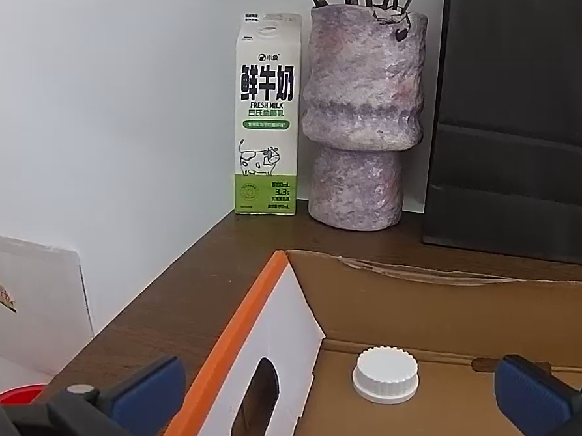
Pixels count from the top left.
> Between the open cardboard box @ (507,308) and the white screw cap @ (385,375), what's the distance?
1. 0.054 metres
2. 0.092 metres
2. 0.092 metres
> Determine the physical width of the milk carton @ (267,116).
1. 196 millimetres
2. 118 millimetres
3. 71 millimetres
3. 71 millimetres
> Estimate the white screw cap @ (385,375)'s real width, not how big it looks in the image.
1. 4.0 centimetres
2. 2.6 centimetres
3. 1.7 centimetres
1. 4.0 centimetres
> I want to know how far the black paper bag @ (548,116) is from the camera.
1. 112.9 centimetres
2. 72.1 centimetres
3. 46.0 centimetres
3. 46.0 centimetres
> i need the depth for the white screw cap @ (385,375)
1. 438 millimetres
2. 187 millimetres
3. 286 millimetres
3. 286 millimetres
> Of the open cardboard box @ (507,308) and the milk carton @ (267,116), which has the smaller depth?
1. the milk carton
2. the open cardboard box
2. the open cardboard box
